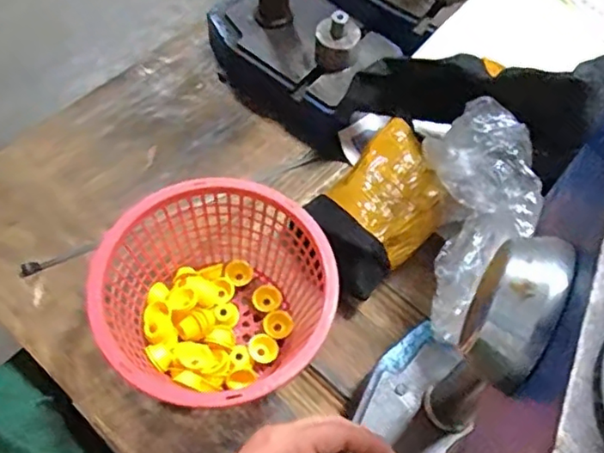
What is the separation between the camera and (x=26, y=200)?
55.4 centimetres

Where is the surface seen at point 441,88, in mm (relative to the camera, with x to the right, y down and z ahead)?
(125, -124, 531)

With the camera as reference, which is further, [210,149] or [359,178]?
[210,149]

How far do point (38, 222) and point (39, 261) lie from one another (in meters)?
0.041

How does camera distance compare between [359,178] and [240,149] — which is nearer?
[359,178]

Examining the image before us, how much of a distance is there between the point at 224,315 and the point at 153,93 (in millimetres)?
270

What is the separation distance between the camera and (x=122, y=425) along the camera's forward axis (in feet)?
1.548

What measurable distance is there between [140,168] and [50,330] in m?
0.174

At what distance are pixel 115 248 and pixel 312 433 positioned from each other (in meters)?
0.197

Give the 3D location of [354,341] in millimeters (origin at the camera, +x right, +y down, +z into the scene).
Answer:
(46, 100, 517)

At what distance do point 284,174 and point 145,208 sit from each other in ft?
0.611

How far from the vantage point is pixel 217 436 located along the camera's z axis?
476mm

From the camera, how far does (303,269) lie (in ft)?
1.564

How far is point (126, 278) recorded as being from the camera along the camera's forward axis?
460mm

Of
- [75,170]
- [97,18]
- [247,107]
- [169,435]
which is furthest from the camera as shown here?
[97,18]

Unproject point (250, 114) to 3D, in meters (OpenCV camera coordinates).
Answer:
(-0.055, -0.120, 0.639)

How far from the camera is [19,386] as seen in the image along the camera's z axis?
1.585 ft

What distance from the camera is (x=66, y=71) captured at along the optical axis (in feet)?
4.597

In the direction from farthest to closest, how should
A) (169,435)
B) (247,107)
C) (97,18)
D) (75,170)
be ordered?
(97,18) > (247,107) > (75,170) > (169,435)

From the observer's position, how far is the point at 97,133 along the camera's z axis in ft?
1.964

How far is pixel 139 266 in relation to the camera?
47.6 cm

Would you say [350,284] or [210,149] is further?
[210,149]

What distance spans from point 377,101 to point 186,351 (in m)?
0.285
